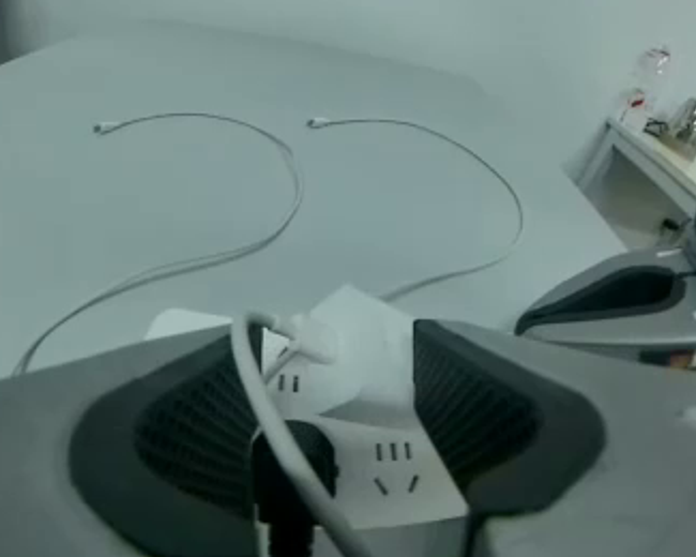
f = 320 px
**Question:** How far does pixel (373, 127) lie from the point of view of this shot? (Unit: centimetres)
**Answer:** 42.0 cm

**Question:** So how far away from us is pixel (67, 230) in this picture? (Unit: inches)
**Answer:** 8.2 in

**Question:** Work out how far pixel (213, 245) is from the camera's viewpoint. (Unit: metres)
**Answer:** 0.237 m

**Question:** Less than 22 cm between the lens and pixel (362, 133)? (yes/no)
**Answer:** no

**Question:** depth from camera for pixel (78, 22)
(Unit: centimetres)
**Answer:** 73.6 cm

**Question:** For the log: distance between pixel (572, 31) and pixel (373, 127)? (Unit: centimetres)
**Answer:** 86.9 cm

